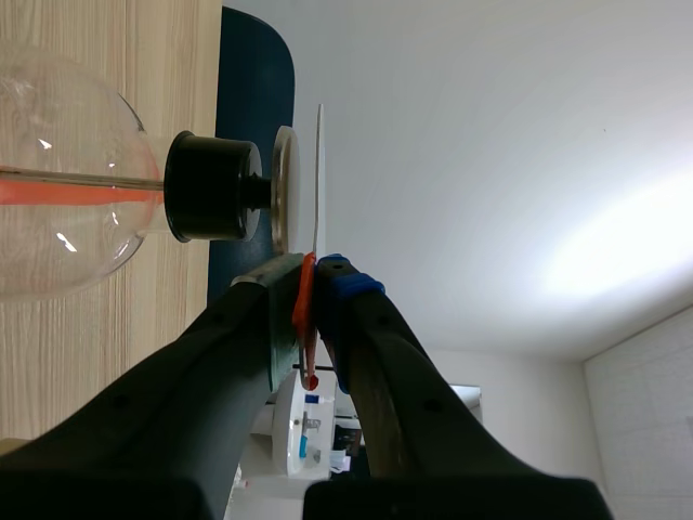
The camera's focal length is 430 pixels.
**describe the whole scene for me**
The view is turned sideways, with a dark gripper pinching a thin piece with a bit of orange-red on it. Next to it, a clear round glass vessel with a black stopper and a metal rod topped by a disc sits over a light wood surface. Behind are a dark chair back, white walls and ceiling with a bright patch of light, and a white sink area.

**Find the real distance, not the image one, between the black stopper @ column 211, row 186 and the spot at pixel column 596, row 468. Measure in m. Number only.**
2.81

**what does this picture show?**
A gripper holds a thin flat piece beside the metal disc on top of a stoppered glass vessel, in a white room.

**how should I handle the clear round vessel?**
Go gently and avoid knocking it, since it looks like thin glass.

**How far off is the black stopper @ column 211, row 186 from whoever took this picture (m)? Number only.**
0.14

**Which has the larger distance to the camera, the spot at pixel column 20, row 208 or the spot at pixel column 596, row 468?**
spot at pixel column 596, row 468

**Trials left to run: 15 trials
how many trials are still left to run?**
There are 15 trials left to run.

